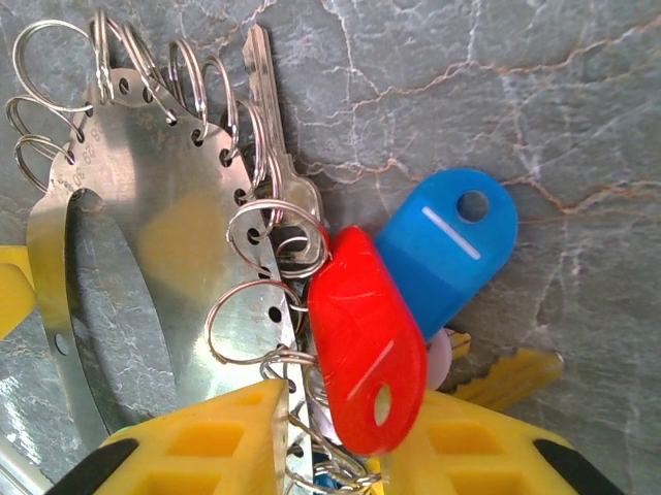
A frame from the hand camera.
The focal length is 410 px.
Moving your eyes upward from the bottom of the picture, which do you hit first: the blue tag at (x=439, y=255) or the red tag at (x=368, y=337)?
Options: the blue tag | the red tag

the red tag

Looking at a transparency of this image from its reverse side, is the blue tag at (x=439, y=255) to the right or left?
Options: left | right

left

